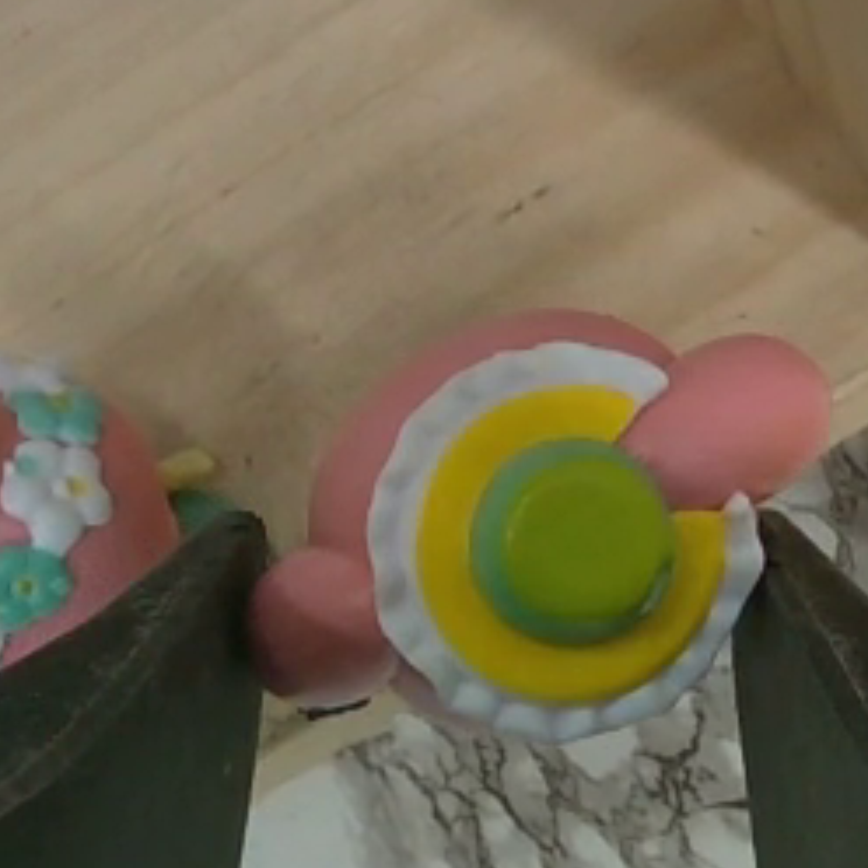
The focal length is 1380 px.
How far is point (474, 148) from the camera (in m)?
0.20
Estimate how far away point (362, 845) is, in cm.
39.1
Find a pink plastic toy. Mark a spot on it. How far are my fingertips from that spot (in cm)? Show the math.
Where the fingertips would meet: pixel (502, 546), depth ≈ 14.9 cm
Pink plastic toy: pixel (530, 551), depth ≈ 11.0 cm
Ahead = object depth - fingertip depth = 11.0 - 14.9 = -3.9 cm
Right of the fingertips ≈ 0.4 cm
Down from the fingertips ≈ -0.5 cm
Distance = sqrt(ahead^2 + right^2 + down^2) = sqrt((-3.9)^2 + 0.4^2 + (-0.5)^2) = 4.0 cm
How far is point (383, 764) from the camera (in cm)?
39.9
